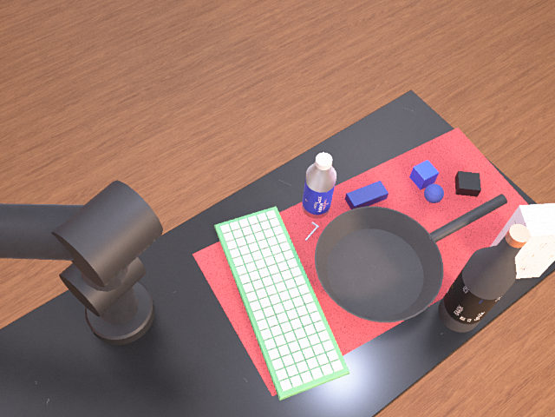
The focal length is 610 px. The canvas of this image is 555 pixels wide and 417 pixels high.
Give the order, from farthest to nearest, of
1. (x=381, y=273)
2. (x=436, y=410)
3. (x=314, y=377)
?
(x=436, y=410) → (x=381, y=273) → (x=314, y=377)

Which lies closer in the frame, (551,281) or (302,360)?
(302,360)

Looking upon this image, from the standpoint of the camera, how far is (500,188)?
1277 millimetres

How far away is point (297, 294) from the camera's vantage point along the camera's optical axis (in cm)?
111.6

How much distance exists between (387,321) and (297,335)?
0.159 m

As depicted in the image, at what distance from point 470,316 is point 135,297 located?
577 mm

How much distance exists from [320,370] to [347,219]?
300mm

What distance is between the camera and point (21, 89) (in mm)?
2522

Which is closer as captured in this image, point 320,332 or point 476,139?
point 320,332

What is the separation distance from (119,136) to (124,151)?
0.256 ft

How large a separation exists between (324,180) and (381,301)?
0.248 meters

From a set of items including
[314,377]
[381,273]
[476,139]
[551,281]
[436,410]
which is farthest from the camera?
[476,139]

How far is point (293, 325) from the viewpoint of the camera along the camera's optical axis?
1.084 metres

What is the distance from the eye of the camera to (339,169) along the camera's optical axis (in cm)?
128.7

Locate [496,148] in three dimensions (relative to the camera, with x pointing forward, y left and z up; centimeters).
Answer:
(245.5, -88.5, 24.4)

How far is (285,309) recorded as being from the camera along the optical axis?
1099 millimetres

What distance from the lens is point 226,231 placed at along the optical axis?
1179 millimetres

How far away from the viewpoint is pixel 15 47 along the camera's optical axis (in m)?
2.645

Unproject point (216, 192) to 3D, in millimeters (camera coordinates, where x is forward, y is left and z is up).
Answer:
(2291, 231, 61)

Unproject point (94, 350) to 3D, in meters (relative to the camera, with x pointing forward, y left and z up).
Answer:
(1.063, 0.321, -0.248)

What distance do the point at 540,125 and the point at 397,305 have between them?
1732 millimetres

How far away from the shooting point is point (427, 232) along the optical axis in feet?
3.811
